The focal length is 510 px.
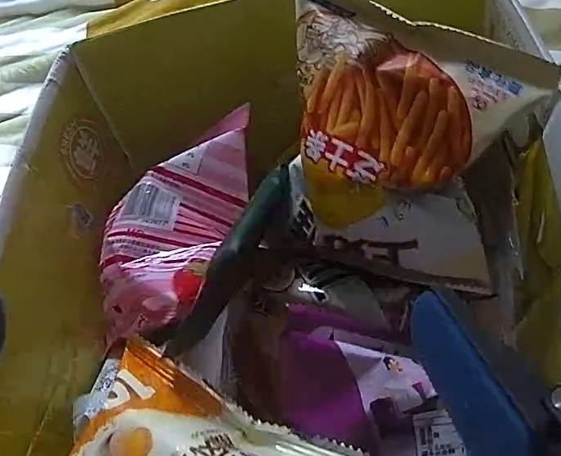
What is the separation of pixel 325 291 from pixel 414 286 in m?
0.038

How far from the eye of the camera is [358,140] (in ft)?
0.576

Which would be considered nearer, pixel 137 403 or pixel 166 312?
pixel 137 403

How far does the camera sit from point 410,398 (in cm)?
14.9

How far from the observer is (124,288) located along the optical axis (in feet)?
0.762

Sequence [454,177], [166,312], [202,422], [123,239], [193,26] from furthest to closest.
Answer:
[193,26], [123,239], [166,312], [454,177], [202,422]

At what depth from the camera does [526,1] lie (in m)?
0.598

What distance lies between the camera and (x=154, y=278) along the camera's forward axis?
21.2 centimetres

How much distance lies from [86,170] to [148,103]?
56 millimetres

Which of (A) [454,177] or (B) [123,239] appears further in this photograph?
(B) [123,239]

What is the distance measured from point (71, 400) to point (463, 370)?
0.227 m

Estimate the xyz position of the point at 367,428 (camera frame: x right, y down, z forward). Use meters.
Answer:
(0.029, 0.064, 0.150)

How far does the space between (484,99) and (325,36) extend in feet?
0.221

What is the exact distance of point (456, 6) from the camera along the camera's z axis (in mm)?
235

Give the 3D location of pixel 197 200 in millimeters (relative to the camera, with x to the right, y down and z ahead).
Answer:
(-41, -13, 244)

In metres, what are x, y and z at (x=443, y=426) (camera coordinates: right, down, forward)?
(0.053, 0.064, 0.146)

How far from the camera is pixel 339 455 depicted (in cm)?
14.5

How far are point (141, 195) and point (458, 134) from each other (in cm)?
15.3

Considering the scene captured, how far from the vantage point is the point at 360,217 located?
0.610 feet

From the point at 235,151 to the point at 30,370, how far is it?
0.152m

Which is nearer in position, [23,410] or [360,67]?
[360,67]

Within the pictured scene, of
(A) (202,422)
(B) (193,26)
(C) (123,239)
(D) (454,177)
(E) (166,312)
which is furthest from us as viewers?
(B) (193,26)

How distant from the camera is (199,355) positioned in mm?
187
